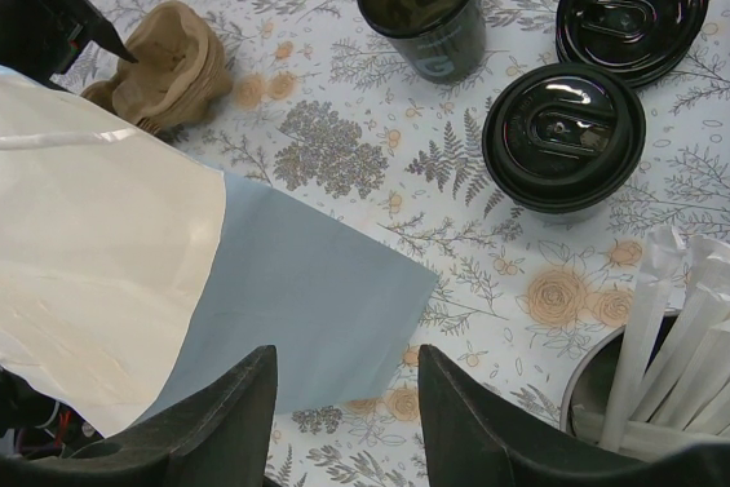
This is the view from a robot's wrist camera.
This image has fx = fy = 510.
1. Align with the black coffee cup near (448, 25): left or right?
right
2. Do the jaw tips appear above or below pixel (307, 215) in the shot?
below
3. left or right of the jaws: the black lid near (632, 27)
right
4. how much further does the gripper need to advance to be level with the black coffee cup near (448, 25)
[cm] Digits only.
27.6
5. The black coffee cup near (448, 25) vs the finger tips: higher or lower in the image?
higher
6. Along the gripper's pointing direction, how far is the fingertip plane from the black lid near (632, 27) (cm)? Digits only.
27.5
